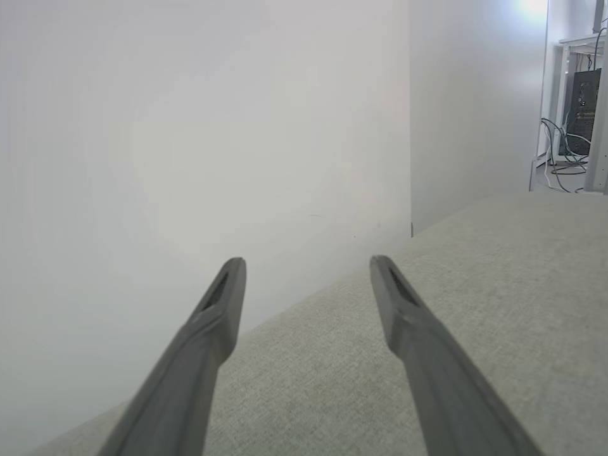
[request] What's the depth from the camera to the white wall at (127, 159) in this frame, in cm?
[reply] 29.4 cm
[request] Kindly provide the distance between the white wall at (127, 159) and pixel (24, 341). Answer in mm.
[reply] 180 mm
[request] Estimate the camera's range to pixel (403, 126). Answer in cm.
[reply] 56.3 cm
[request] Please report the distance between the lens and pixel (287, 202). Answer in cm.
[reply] 42.6 cm
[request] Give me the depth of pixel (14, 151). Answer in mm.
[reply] 241 mm
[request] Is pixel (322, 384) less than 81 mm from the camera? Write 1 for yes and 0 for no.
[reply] 0
